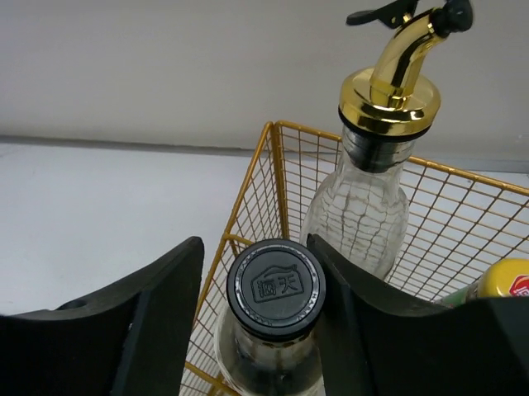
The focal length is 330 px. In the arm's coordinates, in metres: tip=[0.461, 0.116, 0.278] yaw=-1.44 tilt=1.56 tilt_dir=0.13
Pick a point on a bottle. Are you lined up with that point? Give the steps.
Bottle: pixel (267, 354)
Spot straight below the gripper: (289, 368)
Error right in the image ≈ 0.006 m (as if seen from straight overhead; perspective puts the point's pixel left of the landing spot)
Error up in the image ≈ -0.048 m (as if seen from straight overhead; perspective puts the point's pixel above the landing spot)
Image right, in the arm's axes = (cos(yaw), sin(yaw)) = (cos(-1.44), sin(-1.44)) = (0.130, -0.991)
Image up, in the arm's axes = (-sin(yaw), cos(yaw)) = (0.991, 0.130)
Move = error right · image right + error up · image up = 0.006 · (0.130, -0.991) + (-0.048) · (0.991, 0.130) = (-0.047, -0.012) m
New position = tip + move = (0.461, 0.116) + (-0.047, -0.012) = (0.414, 0.104) m
Length of the move = √((-0.047)² + (-0.012)²) = 0.049 m
Lined up (within 0.02 m)? 0.049 ≥ 0.02, so no
